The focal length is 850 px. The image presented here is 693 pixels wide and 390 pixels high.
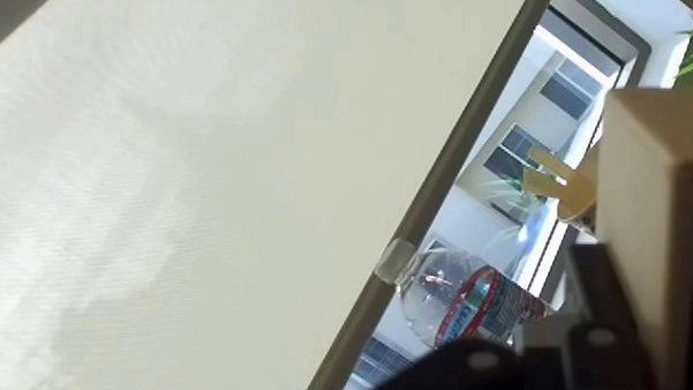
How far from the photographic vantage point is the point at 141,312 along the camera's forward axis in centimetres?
115.7

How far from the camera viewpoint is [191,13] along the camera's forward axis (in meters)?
1.342

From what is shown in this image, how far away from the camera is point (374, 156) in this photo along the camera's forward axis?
4.577ft

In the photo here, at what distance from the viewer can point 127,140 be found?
1232mm

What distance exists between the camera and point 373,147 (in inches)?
55.14

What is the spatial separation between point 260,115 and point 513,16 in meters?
0.596

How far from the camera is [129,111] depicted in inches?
49.15

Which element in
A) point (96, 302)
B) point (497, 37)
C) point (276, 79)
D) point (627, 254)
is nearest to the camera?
point (627, 254)

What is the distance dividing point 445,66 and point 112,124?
59.5 cm

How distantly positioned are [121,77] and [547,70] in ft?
3.874

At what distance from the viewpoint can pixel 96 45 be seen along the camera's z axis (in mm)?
1263

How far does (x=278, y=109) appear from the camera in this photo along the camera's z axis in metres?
1.349

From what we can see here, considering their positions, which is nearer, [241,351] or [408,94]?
[241,351]

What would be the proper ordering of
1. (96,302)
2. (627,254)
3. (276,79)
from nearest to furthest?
(627,254) < (96,302) < (276,79)

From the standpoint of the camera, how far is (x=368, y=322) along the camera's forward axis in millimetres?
1274

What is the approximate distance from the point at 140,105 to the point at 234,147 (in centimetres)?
14.3

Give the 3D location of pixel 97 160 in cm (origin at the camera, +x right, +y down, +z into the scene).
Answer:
(-33.2, -4.6, 120.6)

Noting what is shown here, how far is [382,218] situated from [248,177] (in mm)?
223

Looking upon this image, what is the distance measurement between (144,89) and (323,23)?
0.331 meters

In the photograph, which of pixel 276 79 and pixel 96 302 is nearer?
pixel 96 302

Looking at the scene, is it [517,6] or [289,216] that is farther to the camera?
[517,6]

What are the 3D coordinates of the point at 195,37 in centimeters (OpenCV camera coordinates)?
(-22.5, -23.9, 133.2)

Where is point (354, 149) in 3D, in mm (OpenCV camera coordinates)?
(15, -74, 1383)
